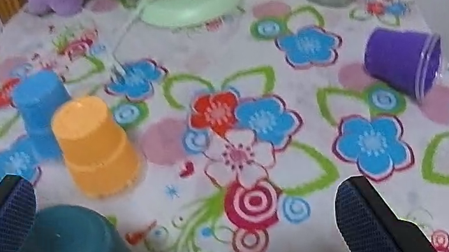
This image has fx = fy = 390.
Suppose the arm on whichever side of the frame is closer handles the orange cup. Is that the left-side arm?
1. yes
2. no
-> 1
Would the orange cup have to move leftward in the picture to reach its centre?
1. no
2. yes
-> 1
